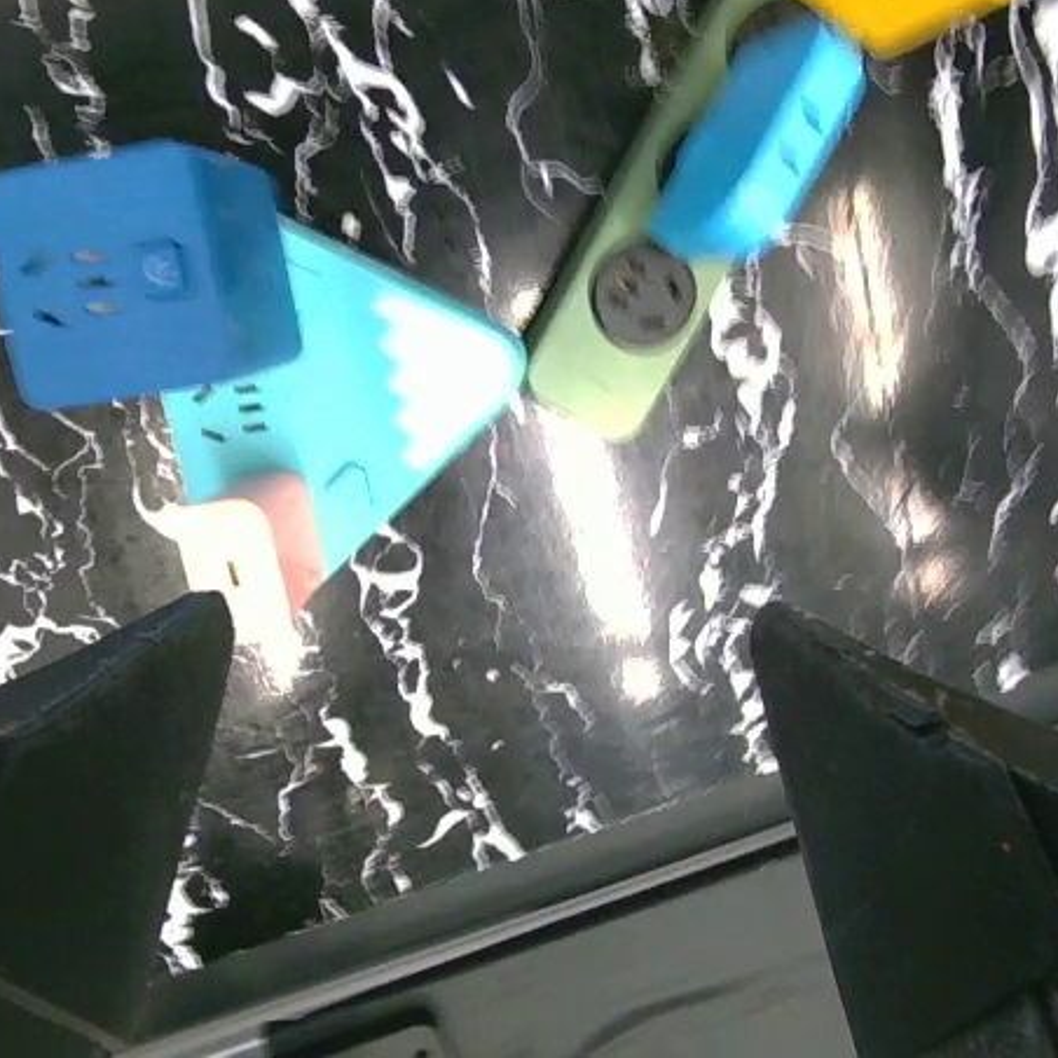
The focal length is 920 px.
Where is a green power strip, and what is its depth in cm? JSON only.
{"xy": [598, 378], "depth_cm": 30.9}
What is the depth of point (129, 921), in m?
0.109
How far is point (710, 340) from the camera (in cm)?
34.2
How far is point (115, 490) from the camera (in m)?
0.325
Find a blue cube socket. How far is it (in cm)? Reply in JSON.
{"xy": [139, 256], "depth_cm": 22.2}
